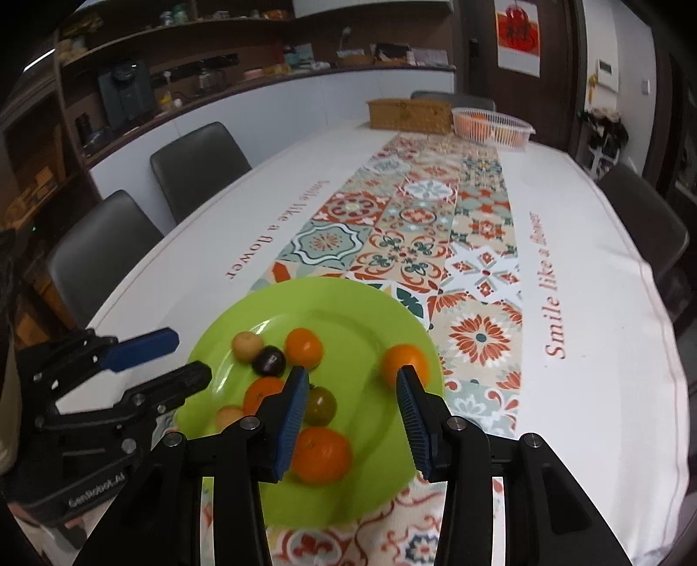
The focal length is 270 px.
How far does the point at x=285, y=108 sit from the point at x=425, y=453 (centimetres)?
162.5

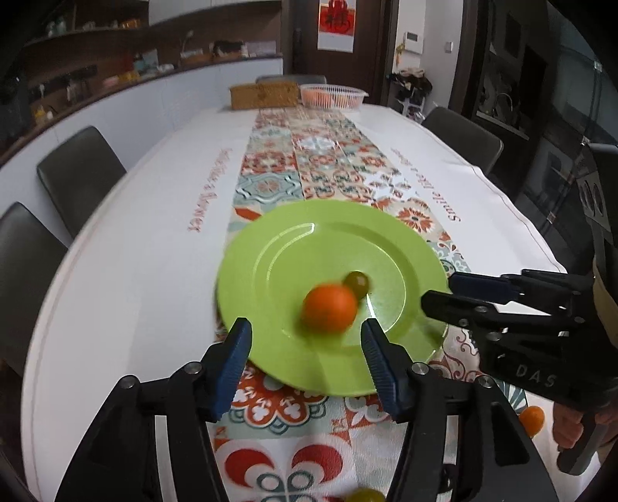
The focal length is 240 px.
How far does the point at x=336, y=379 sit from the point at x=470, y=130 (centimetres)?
77.0

